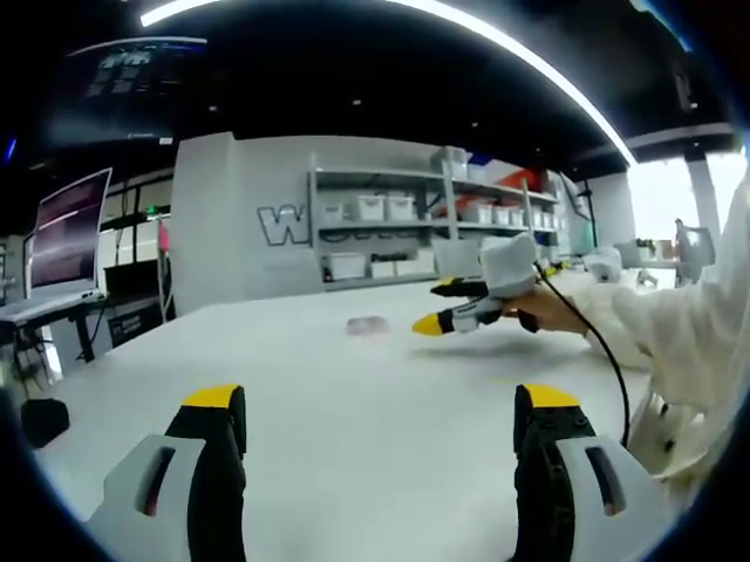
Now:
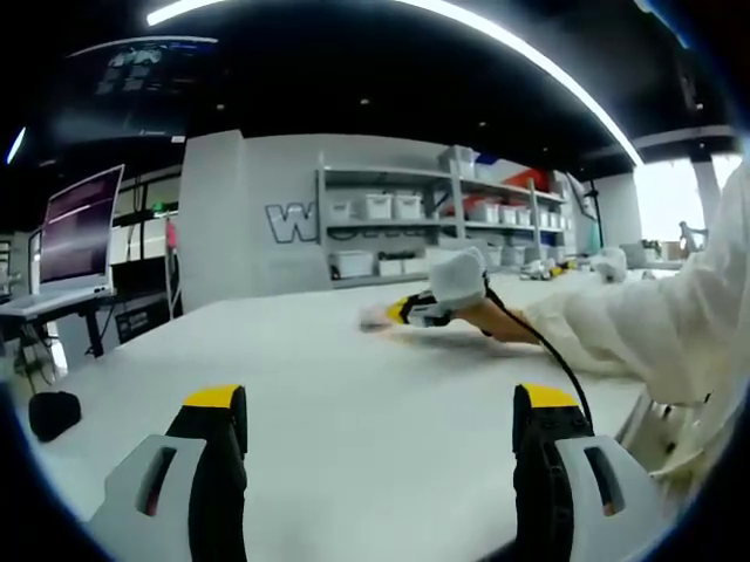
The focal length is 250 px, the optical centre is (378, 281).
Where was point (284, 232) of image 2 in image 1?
[276, 234]
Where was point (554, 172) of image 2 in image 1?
[547, 172]
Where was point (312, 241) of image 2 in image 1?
[304, 244]
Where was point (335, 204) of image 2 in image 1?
[328, 206]
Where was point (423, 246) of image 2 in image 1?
[416, 247]
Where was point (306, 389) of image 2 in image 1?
[290, 398]
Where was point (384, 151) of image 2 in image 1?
[377, 152]
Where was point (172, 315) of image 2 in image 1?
[165, 319]
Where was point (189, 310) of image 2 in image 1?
[182, 314]
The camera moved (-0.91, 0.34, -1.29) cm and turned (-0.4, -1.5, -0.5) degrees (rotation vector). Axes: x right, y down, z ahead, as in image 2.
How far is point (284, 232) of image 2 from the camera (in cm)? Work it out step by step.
Match in image 1: (276, 234)
Lens distortion: too large to triangulate
Depth by eye ~ 268.9 cm
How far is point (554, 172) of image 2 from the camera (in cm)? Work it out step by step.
Match in image 1: (547, 172)
Lens distortion: too large to triangulate
Depth by eye ~ 359.2 cm
